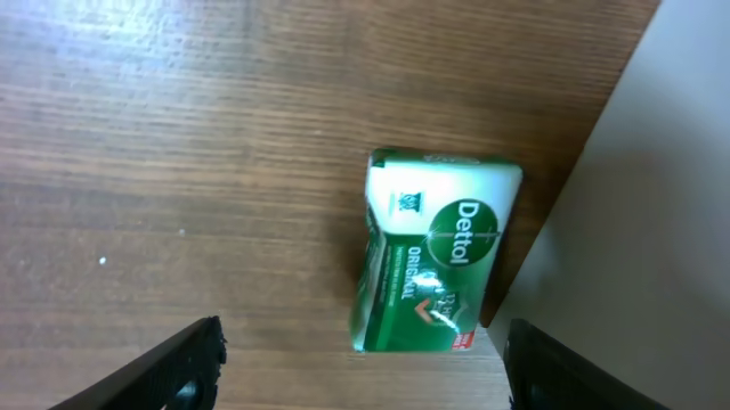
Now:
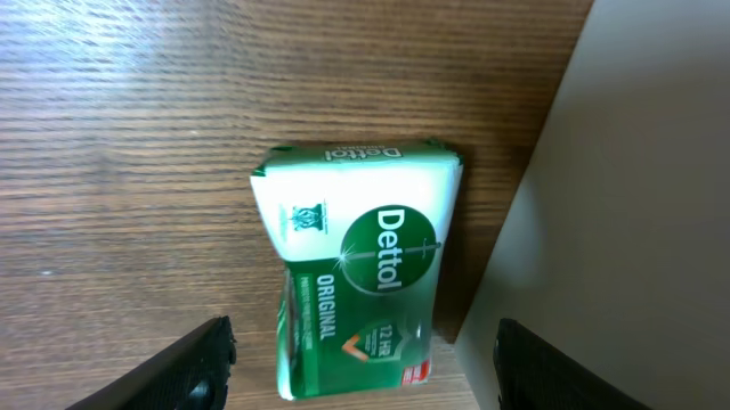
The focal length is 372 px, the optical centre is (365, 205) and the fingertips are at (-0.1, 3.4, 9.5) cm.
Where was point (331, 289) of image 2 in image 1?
[417, 259]
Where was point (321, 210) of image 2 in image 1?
[420, 197]
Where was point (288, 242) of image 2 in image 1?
[392, 218]
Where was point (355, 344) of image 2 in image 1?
[425, 307]
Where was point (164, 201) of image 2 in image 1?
[284, 183]
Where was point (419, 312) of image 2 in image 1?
[476, 286]
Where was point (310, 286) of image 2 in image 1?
[403, 254]
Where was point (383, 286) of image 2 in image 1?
[454, 261]
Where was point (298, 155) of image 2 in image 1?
[405, 155]
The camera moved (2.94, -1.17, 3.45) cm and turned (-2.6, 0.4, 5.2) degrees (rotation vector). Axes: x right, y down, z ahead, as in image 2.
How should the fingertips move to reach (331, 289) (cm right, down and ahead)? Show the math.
Match in image 1: (417, 259)
Lens distortion: small
Corrected for the turn = (417, 259) rotated by (2.6, -0.4, -5.2) degrees = (418, 237)
Parallax in x = 418 − 331 = 87 px
Pixels from centre = 418 − 365 = 53 px
Depth = (focal length × move right − pixels from centre × move ahead) / parallax = (372 × 2.94 − 53 × 3.45) / 87 = (1093.68 − 182.85) / 87 = 910.83 / 87 = 10.5 cm
Right of the camera = (x − centre x) × depth / focal length = (331 − 365) × 10.5 / 372 = -1.0 cm
Down from the camera = (y − centre y) × depth / focal length = (289 − 205) × 10.5 / 372 = 2.4 cm
From the fingertips = (right, down, depth) − fingertips = (-1.0, 2.4, 10.5) − (-0.1, 3.4, 9.5) = (-0.9, -1.0, 1.0) cm
Between the fingers? maybe
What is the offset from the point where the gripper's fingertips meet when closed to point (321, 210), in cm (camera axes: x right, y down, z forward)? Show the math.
Match in image 1: (420, 197)
Lens distortion: small
Corrected for the turn = (420, 197) rotated by (2.6, -0.4, -5.2) degrees = (416, 175)
Parallax in x = 416 − 321 = 95 px
Pixels from centre = 416 − 365 = 51 px
Depth = (focal length × move right − pixels from centre × move ahead) / parallax = (372 × 2.94 − 51 × 3.45) / 95 = (1093.68 − 175.95) / 95 = 917.73 / 95 = 9.7 cm
Right of the camera = (x − centre x) × depth / focal length = (321 − 365) × 9.7 / 372 = -1.1 cm
Down from the camera = (y − centre y) × depth / focal length = (210 − 205) × 9.7 / 372 = 0.1 cm
From the fingertips = (right, down, depth) − fingertips = (-1.1, 0.1, 9.7) − (-0.1, 3.4, 9.5) = (-1.0, -3.3, 0.2) cm
Between the fingers? no
